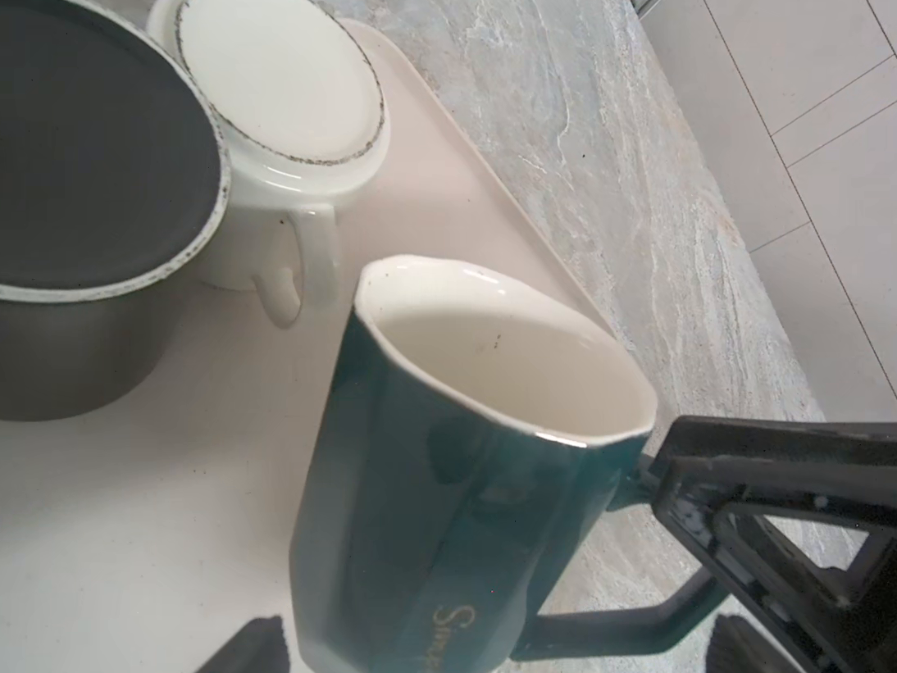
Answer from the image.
Okay, so there's the white mug located at 275,63. Is the dark green mug located at 488,418 farther from the camera than that, or closer?
A. farther
B. closer
B
What's the sideways direction that gets the gripper clear of the white mug located at 275,63?
A. left
B. right
B
To be placed on the white mug located at 275,63, does the dark green mug located at 488,418 have to go down or up in the frame?
A. down
B. up
B
